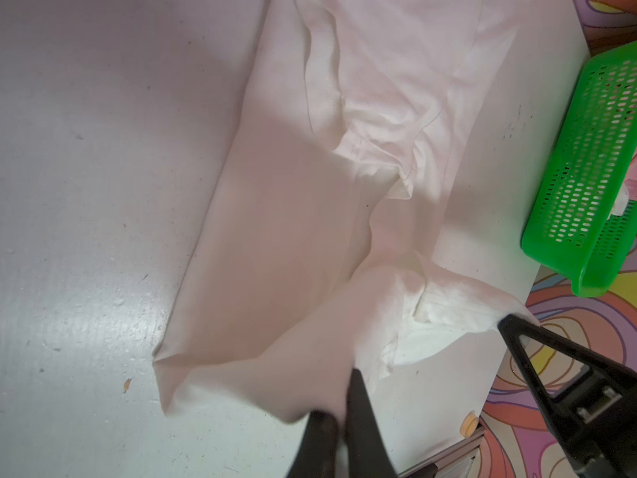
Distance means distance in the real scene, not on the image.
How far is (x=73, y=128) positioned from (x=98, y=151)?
12 millimetres

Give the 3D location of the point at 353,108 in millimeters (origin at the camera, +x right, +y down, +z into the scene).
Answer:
(28, -95, 205)

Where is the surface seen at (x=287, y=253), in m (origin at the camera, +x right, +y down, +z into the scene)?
(-0.024, 0.011, 0.214)

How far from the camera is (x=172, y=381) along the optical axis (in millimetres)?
197

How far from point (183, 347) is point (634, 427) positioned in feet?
0.99

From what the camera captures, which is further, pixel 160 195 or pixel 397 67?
pixel 397 67

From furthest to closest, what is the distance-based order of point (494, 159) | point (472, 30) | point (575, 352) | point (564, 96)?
point (564, 96)
point (494, 159)
point (472, 30)
point (575, 352)

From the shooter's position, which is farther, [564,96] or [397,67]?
[564,96]

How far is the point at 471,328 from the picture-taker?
0.698 feet

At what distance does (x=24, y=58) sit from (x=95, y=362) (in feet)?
0.49

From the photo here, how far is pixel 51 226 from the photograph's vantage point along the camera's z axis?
14.5cm

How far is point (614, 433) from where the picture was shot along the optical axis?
0.531 feet

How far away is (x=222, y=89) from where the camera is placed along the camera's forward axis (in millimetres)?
162

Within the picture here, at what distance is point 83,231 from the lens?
0.496ft

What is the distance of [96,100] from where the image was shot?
0.456 feet

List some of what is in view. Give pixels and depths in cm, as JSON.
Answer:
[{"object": "white t-shirt", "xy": [285, 248], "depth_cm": 21.2}]

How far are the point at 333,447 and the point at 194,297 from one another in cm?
15.1

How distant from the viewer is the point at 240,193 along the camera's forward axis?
0.18 metres
